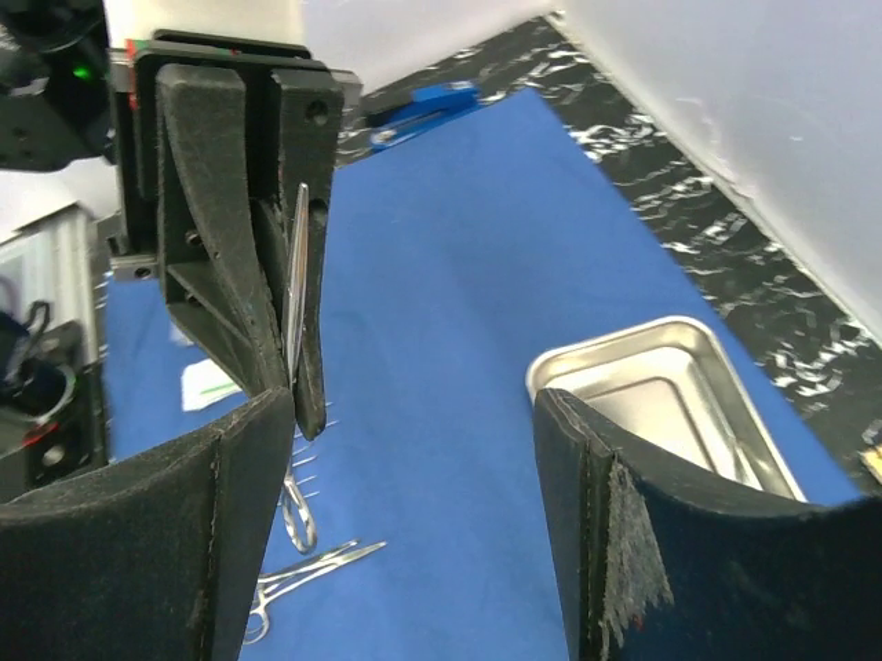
Suppose you drive the end effector forward by 430 millimeters. Would you still come up short of the tray at column 659, row 378?
1. Yes 2. No
-> 2.
For alignment with the tray at column 659, row 378, what lateral step should the arm take?
1. 205 millimeters left 2. 205 millimeters right
-> 2.
